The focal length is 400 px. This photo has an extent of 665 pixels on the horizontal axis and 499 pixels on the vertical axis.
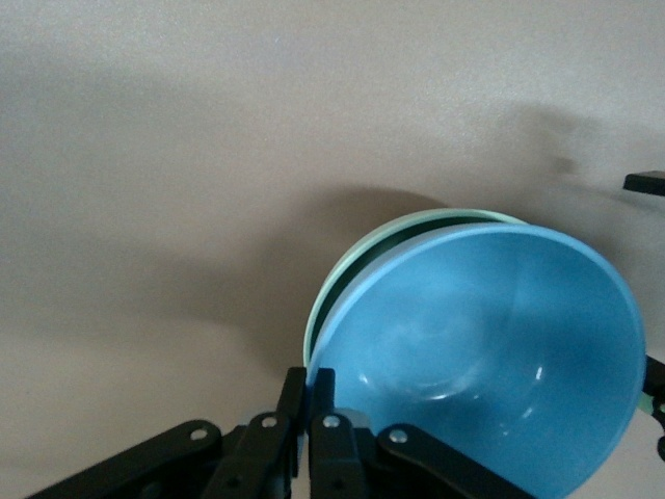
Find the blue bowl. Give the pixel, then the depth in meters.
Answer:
(487, 355), 0.204 meters

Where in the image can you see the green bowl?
(416, 220)

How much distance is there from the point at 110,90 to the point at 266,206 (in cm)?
9.1

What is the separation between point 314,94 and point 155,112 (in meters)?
0.078

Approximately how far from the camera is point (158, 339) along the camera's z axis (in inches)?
9.07

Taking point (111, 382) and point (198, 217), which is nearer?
point (198, 217)

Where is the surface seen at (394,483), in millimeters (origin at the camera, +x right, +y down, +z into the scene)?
(16, 62, 108)

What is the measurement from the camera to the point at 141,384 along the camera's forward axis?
0.781ft

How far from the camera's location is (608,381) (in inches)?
6.47

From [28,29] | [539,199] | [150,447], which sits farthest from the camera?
[539,199]

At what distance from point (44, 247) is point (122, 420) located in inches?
4.46

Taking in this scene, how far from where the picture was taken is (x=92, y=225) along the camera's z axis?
208mm

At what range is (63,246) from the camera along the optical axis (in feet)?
0.690

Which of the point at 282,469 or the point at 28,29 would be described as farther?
the point at 28,29

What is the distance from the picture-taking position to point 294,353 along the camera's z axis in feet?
0.784

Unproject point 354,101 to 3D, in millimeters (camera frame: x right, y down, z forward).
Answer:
(9, -75, 199)

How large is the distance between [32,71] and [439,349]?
235 mm

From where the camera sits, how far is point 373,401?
7.80 inches

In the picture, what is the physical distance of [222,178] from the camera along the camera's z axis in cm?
20.6
